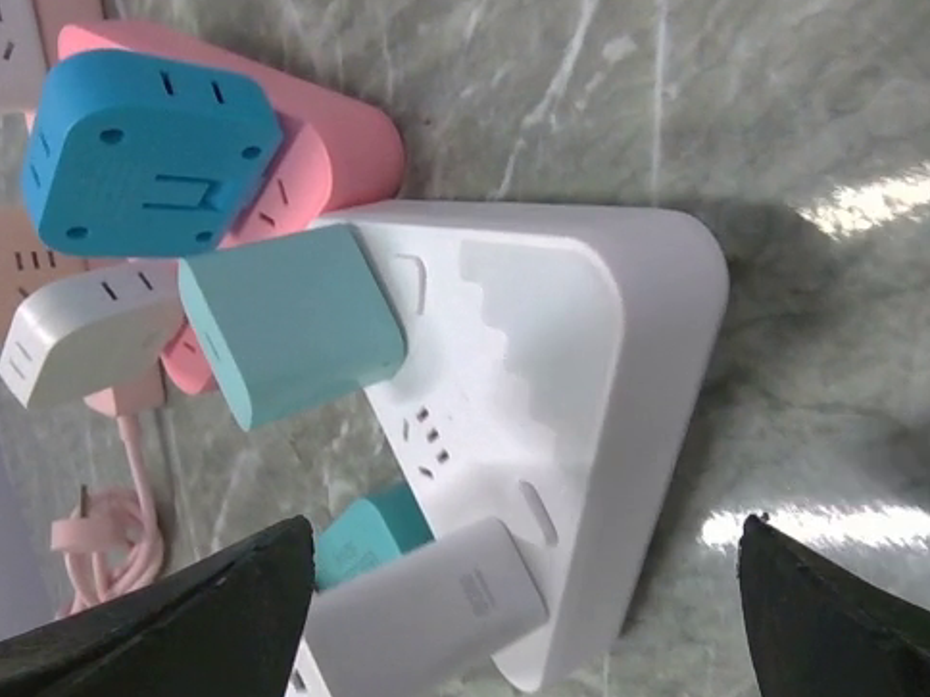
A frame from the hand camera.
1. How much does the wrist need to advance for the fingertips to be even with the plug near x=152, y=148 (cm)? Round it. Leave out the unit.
10
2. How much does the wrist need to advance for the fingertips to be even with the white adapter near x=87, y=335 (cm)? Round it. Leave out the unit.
10
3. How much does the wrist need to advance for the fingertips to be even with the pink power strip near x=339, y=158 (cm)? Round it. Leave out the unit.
12
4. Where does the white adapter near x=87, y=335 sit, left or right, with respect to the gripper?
left
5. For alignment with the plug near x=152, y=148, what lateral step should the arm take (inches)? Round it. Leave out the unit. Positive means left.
4
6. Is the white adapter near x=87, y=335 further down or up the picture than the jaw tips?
up
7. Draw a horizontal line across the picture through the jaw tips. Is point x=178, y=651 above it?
no
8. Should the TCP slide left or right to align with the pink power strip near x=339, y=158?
left
